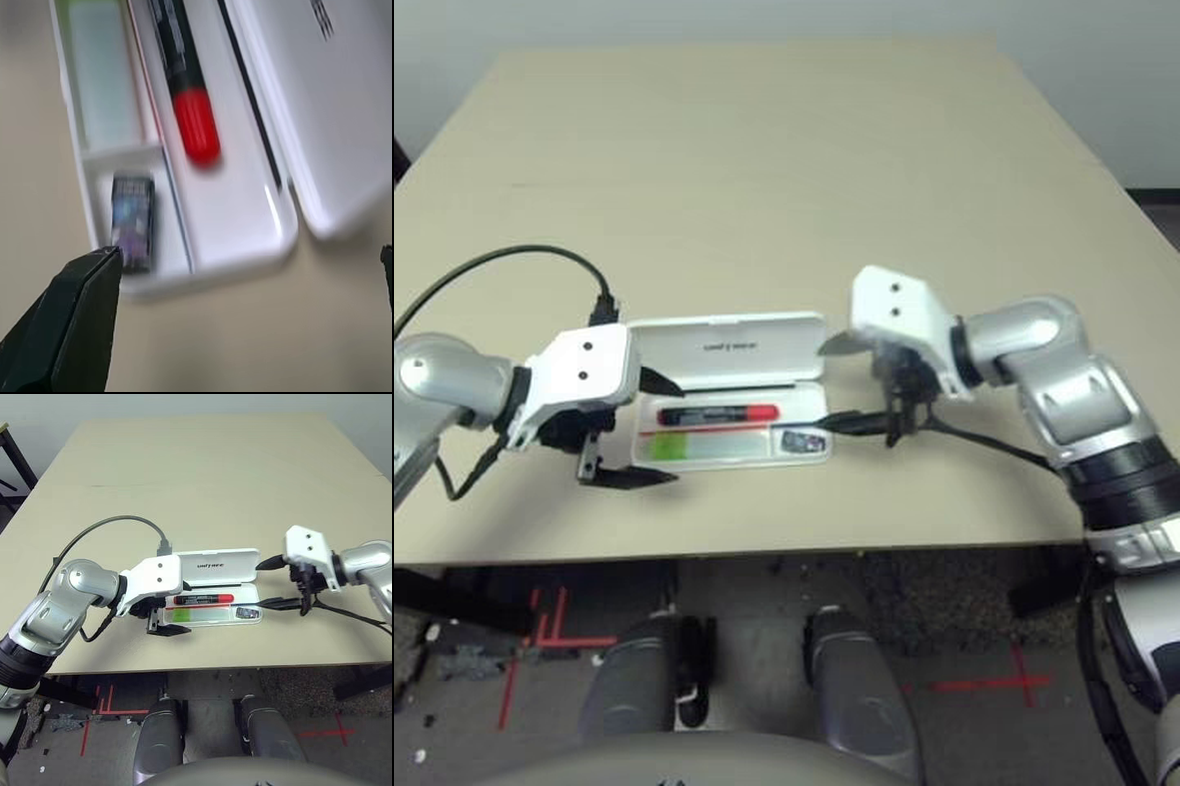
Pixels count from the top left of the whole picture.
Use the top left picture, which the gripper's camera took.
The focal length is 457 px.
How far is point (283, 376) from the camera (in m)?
0.18
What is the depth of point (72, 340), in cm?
8.4
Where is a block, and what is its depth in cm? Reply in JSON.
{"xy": [133, 219], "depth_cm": 18.4}
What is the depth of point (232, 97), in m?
0.22
